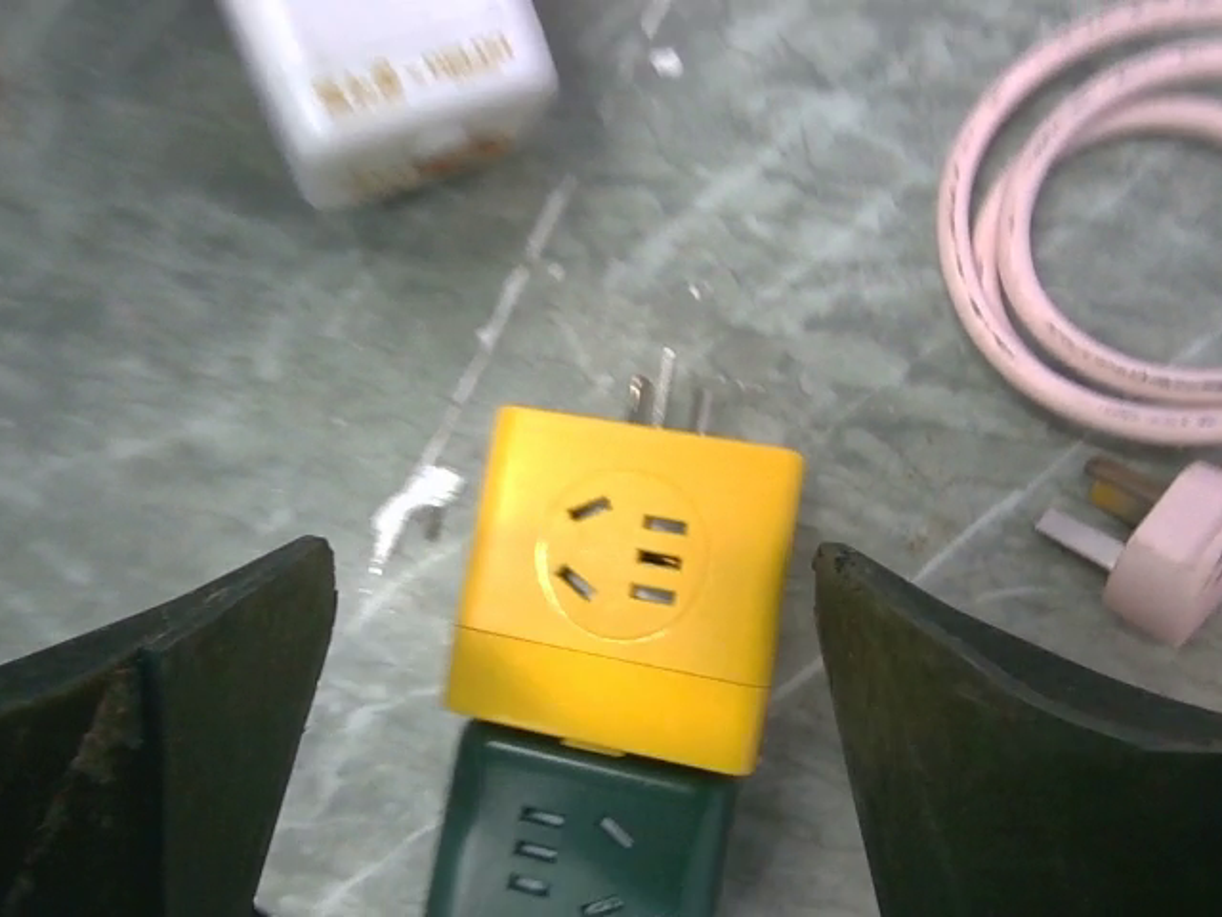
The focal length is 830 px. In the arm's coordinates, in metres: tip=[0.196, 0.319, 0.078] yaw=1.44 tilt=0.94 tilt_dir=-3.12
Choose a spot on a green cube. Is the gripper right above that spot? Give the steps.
Green cube: at (581, 841)
Going straight down, the gripper lands at: (575, 557)
Offset right in the picture: about 0.000 m
Offset up in the picture: about -0.052 m
Picture right, in the arm's axes = (cos(yaw), sin(yaw)) = (cos(1.44), sin(1.44)) = (0.130, 0.991)
Picture up, in the arm's axes = (-sin(yaw), cos(yaw)) = (-0.991, 0.130)
Move = offset right * picture right + offset up * picture up = 0.000 * (0.130, 0.991) + (-0.052) * (-0.991, 0.130) = (0.052, -0.007) m
Goal = tip + move = (0.196, 0.319) + (0.052, -0.007) = (0.248, 0.312) m
Length of the move = sqrt(0.052^2 + (-0.007)^2) = 0.052 m
Lined up (within 0.02 m)? 0.052 >= 0.02, so no
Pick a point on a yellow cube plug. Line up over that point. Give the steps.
Yellow cube plug: at (629, 595)
Going straight down, the gripper lands at: (575, 557)
Offset right in the picture: about 0.010 m
Offset up in the picture: about -0.007 m
Picture right, in the arm's axes = (cos(yaw), sin(yaw)) = (cos(1.44), sin(1.44)) = (0.130, 0.991)
Picture up, in the arm's axes = (-sin(yaw), cos(yaw)) = (-0.991, 0.130)
Move = offset right * picture right + offset up * picture up = 0.010 * (0.130, 0.991) + (-0.007) * (-0.991, 0.130) = (0.008, 0.009) m
Goal = tip + move = (0.196, 0.319) + (0.008, 0.009) = (0.204, 0.328) m
Length of the move = sqrt(0.008^2 + 0.009^2) = 0.012 m
Lined up to begin with (within 0.02 m)? 0.012 < 0.02, so yes
